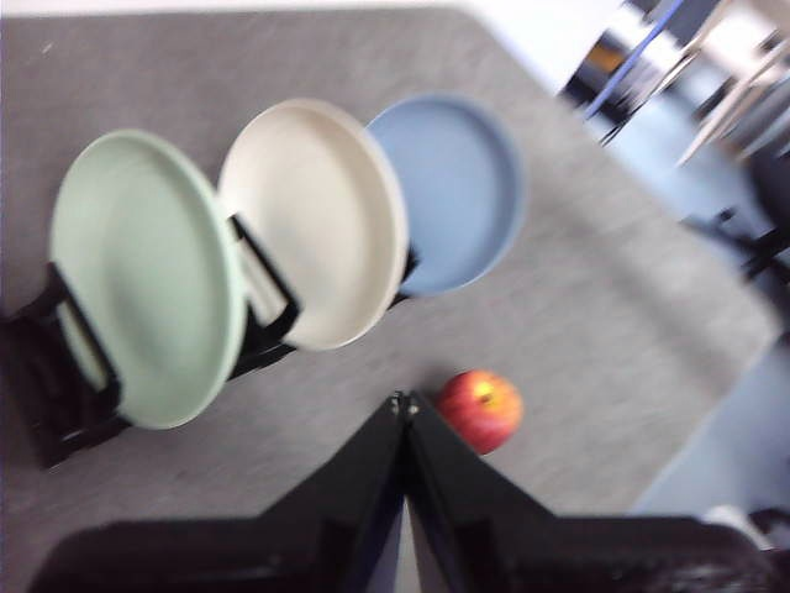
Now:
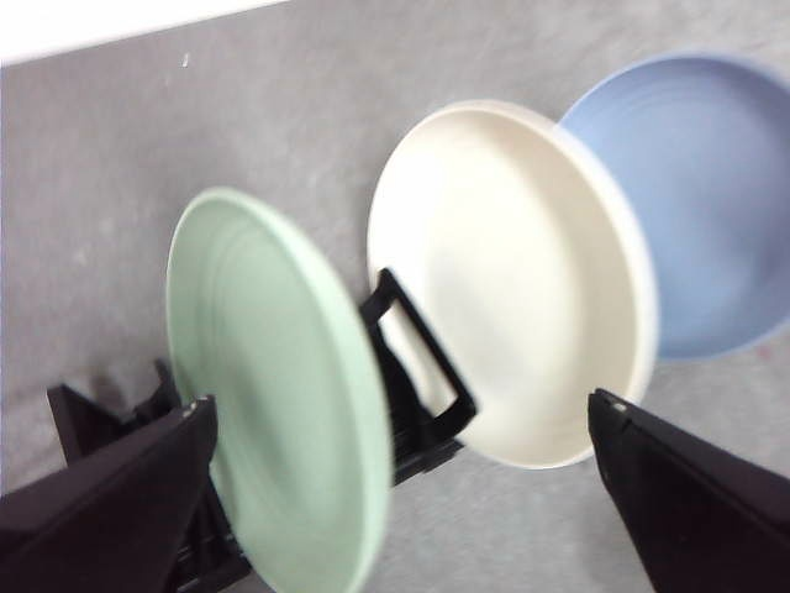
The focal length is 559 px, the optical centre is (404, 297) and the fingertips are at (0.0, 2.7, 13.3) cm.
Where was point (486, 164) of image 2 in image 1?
[308, 145]
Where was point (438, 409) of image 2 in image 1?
[271, 319]
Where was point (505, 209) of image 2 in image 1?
[321, 175]
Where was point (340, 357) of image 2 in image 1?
[216, 230]
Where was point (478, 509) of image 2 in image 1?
[299, 393]
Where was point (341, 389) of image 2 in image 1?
[214, 255]
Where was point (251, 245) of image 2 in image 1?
[142, 173]
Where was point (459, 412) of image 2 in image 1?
[289, 312]
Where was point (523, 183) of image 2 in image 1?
[333, 157]
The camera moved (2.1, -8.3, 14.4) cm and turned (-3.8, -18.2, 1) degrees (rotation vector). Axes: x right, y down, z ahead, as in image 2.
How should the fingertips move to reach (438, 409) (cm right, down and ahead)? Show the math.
Same point in image 1: (271, 319)
Lens distortion: small
Corrected for the turn = (271, 319) rotated by (3.8, 18.2, -1) degrees = (451, 282)
Shift in y = 282 - 409 = -127 px
Pixels from centre = 282 - 297 = -15 px
Depth = (focal length * move down - pixels from centre * move ahead) / shift = (559 * (-8.3) - (-15) * 14.4) / (-127) = (-4639.7 - (-216)) / (-127) = -4423.7 / (-127) = 34.8 cm
Right of the camera = (x - centre x) * depth / focal length = (438 - 404) * 34.8 / 559 = 2.1 cm
Down from the camera = (y - centre y) * depth / focal length = (409 - 297) * 34.8 / 559 = 7.0 cm
Offset = (right, down, depth) - fingertips = (2.1, 7.0, 34.8) - (0.0, 2.7, 13.3) = (2.1, 4.3, 21.5) cm
Would closing now pinch that exact spot? no
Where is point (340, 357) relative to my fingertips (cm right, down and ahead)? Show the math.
Same point in image 1: (216, 230)
Lens distortion: small
Corrected for the turn = (216, 230) rotated by (3.8, 18.2, -1) degrees = (398, 198)
Shift in y = 198 - 357 = -159 px
Pixels from centre = 198 - 297 = -99 px
Depth = (focal length * move down - pixels from centre * move ahead) / shift = (559 * (-8.3) - (-99) * 14.4) / (-159) = (-4639.7 - (-1425.6)) / (-159) = -3214.1 / (-159) = 20.2 cm
Right of the camera = (x - centre x) * depth / focal length = (340 - 404) * 20.2 / 559 = -2.3 cm
Down from the camera = (y - centre y) * depth / focal length = (357 - 297) * 20.2 / 559 = 2.2 cm
Offset = (right, down, depth) - fingertips = (-2.3, 2.2, 20.2) - (0.0, 2.7, 13.3) = (-2.3, -0.5, 6.9) cm
Would closing now pinch that exact spot? no
